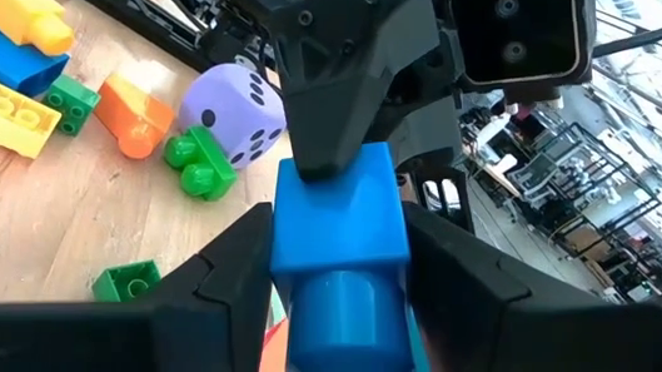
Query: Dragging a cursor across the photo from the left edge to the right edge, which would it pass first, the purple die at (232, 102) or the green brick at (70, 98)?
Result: the green brick
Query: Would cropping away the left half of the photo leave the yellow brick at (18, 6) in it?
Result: no
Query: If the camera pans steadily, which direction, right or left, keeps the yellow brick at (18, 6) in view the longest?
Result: left
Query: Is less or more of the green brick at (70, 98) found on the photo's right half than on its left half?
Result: less
